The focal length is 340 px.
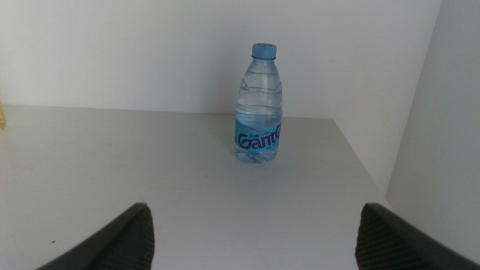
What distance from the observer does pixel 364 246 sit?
113mm

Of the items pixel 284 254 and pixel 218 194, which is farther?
pixel 218 194

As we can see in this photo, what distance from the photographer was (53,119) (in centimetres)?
58.3

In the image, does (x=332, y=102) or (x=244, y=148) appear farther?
(x=332, y=102)

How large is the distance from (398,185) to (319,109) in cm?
24.4

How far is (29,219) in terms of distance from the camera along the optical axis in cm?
36.6

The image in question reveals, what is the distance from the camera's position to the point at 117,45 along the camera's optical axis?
1.950ft

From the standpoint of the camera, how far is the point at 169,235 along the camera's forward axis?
1.190 ft

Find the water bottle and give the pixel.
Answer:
(258,105)

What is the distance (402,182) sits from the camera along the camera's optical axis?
71.4cm

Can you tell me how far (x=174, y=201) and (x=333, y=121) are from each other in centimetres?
39.5

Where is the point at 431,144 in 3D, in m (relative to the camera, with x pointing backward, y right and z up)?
(-0.617, 0.347, -0.018)

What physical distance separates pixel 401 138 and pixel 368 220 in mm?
680

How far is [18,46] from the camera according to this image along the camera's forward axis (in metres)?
0.584

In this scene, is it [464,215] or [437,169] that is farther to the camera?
[437,169]

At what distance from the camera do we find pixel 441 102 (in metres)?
0.591

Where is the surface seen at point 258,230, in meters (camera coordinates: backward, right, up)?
(-0.381, 0.021, -0.108)

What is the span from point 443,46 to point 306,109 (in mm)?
257
